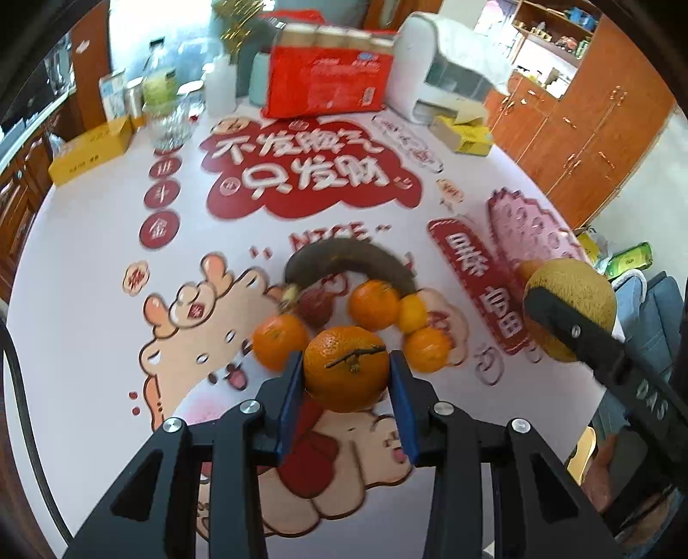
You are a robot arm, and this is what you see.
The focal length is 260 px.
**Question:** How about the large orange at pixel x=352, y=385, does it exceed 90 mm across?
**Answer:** No

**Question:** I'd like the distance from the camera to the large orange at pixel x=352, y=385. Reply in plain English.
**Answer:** It's roughly 97 mm from the lens.

